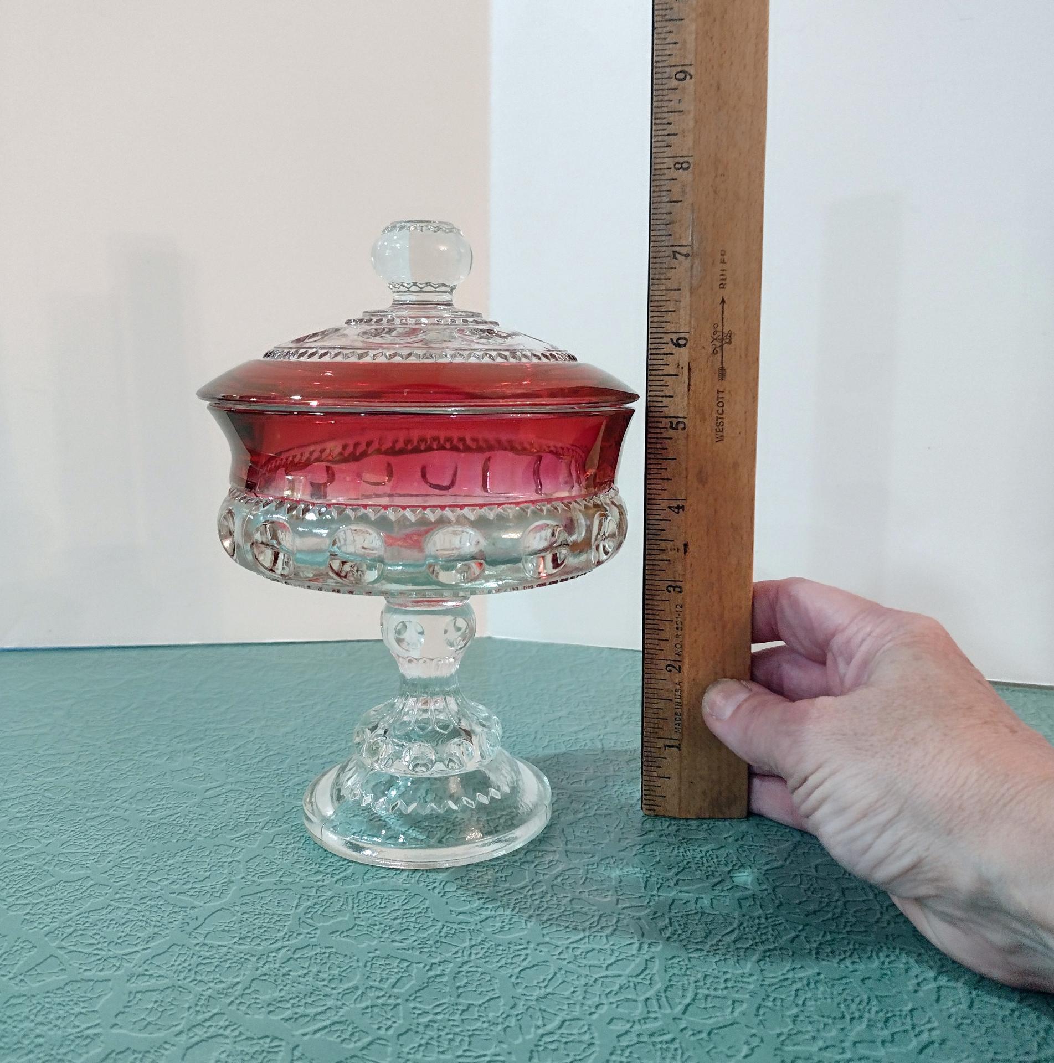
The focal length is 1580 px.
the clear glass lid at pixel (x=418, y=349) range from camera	45.9 centimeters
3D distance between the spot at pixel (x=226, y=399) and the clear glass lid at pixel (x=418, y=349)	5.7 centimeters
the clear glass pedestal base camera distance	51.4 centimeters
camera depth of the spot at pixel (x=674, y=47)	48.3 centimeters
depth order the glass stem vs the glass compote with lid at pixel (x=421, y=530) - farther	The glass stem
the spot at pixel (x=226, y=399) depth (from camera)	45.1 centimeters
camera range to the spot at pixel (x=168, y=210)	70.1 centimeters
